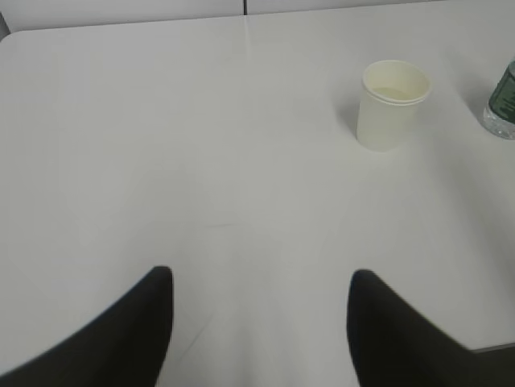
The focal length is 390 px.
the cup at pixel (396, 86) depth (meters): 0.462
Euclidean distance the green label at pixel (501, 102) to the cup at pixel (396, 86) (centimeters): 12.8
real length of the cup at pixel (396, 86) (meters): 0.099
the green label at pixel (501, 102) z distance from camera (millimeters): 470
